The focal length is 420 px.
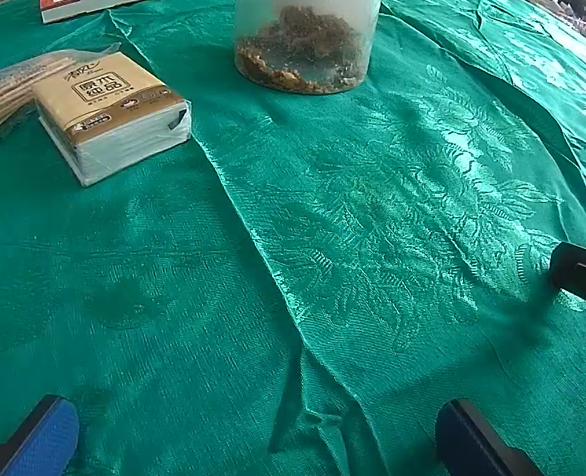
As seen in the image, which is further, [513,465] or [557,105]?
[557,105]

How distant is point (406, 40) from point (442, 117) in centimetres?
11.7

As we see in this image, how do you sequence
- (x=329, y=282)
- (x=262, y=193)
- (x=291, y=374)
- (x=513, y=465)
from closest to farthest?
(x=513, y=465) < (x=291, y=374) < (x=329, y=282) < (x=262, y=193)

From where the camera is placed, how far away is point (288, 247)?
14.7 centimetres

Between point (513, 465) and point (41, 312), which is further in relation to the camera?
point (41, 312)

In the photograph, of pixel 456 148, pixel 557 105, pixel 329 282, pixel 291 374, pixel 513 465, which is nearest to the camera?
pixel 513 465

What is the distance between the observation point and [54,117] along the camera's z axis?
0.507 ft

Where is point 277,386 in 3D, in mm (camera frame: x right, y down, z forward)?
(-4, 41, 113)

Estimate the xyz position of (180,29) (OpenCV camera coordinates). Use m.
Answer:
(-0.079, -0.156, 0.277)

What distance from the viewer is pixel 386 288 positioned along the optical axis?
0.460 feet

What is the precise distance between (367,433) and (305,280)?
5.4cm

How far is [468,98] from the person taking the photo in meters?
0.246

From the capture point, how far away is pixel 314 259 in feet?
0.476

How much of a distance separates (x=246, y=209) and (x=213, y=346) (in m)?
0.058

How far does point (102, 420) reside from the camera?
9.9cm

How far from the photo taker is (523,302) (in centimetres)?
14.2

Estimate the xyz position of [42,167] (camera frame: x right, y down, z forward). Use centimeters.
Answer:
(-11.2, -3.4, 16.6)

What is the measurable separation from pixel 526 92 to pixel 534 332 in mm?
222

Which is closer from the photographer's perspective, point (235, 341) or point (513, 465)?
point (513, 465)

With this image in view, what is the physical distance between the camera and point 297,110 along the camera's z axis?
0.209m

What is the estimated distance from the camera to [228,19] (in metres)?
0.295

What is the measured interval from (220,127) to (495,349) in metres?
0.150

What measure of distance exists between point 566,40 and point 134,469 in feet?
2.101
